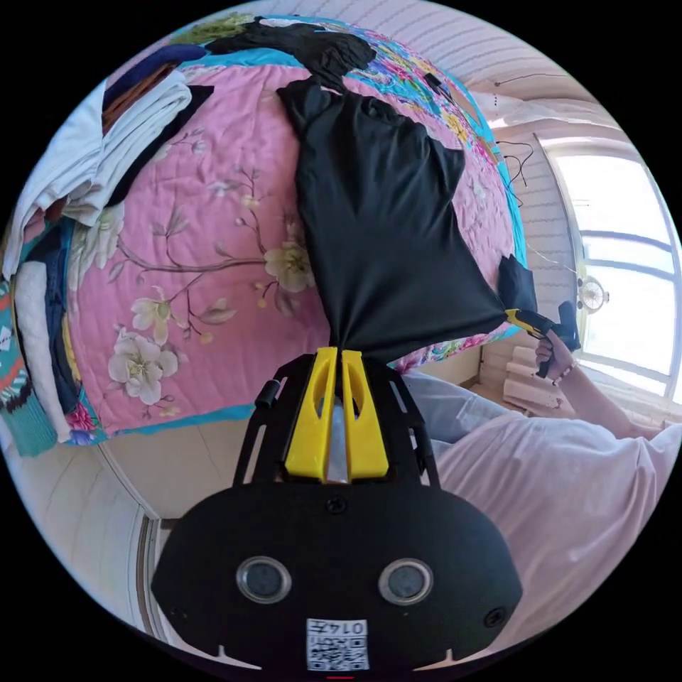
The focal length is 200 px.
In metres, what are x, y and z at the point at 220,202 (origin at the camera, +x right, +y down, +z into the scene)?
(-0.191, -0.226, 0.224)

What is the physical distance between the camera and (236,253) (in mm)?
256

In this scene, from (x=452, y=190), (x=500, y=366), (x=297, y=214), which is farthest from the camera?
(x=500, y=366)

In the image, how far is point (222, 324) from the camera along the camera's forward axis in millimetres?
271

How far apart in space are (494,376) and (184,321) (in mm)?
2226

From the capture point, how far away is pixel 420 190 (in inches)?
15.46

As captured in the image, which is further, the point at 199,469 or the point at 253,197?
the point at 199,469

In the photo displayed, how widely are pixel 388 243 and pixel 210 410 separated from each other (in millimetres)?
452

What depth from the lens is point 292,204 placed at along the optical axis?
0.913 feet

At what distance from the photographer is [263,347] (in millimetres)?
310

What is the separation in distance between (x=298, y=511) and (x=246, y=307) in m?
0.297

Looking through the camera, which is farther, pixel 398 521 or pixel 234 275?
pixel 234 275

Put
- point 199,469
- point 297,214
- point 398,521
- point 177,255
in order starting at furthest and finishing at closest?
point 199,469
point 297,214
point 177,255
point 398,521

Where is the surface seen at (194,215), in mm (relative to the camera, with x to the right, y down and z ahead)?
(-226, -200, 210)

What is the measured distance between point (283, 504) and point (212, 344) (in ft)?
0.966

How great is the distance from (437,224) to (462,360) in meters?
1.492

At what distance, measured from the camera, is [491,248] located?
23.89 inches

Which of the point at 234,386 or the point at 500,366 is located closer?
the point at 234,386

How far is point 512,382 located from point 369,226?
1.857 meters

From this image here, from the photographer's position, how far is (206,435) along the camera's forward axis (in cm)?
80.4

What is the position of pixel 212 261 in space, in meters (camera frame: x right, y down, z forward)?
(-0.194, -0.128, 0.242)

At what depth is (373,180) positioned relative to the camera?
32.7cm

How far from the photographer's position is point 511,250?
0.730 metres
